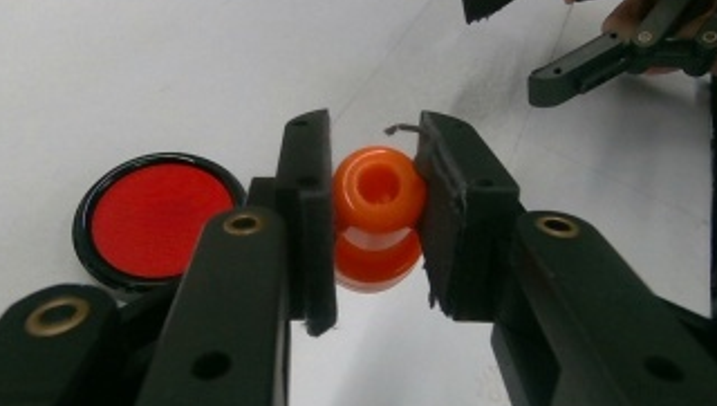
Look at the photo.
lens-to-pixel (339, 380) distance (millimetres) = 180
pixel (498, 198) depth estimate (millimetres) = 83
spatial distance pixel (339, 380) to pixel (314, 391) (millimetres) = 10
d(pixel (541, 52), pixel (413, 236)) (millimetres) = 271
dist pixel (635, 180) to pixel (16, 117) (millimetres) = 321
